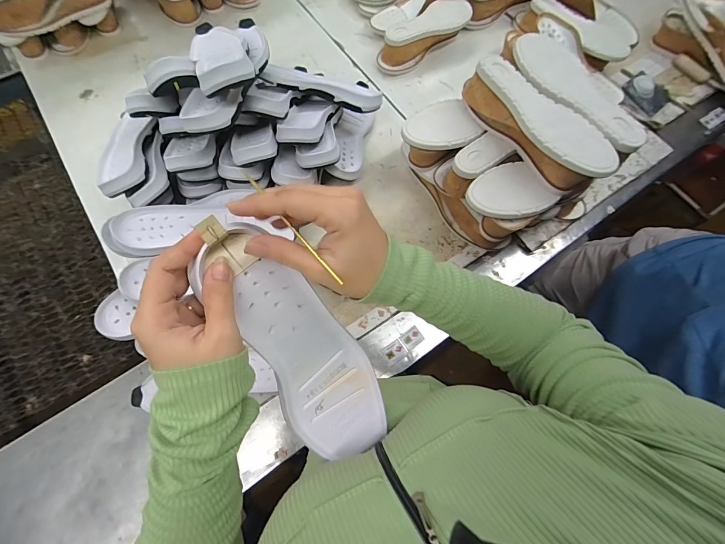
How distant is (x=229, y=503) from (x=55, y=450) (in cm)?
43.1

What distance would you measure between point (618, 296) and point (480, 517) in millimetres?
603

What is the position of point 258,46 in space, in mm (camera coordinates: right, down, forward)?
(-171, -369, 552)

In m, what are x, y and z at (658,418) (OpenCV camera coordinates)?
(0.177, 0.087, 0.201)

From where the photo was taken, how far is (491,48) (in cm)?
79.7

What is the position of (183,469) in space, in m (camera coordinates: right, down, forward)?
(-0.120, 0.132, 0.226)

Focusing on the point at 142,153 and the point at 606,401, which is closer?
the point at 606,401

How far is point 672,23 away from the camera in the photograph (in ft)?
2.647

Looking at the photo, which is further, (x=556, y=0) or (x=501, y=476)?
(x=556, y=0)

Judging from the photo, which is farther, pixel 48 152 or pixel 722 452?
pixel 48 152

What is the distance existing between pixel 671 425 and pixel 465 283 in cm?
15.3

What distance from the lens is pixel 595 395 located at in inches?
9.70

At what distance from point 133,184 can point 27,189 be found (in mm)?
356

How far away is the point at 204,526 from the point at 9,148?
37.11 inches

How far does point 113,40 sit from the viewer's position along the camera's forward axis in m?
0.816

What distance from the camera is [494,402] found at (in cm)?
26.7

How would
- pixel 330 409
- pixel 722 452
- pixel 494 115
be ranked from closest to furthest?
1. pixel 722 452
2. pixel 330 409
3. pixel 494 115

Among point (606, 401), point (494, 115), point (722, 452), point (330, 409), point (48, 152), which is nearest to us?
point (722, 452)

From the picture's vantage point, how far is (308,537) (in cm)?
21.1

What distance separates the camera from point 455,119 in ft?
1.869

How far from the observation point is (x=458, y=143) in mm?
551

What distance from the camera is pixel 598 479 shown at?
18.5cm

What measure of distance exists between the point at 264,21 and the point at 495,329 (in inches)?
37.15
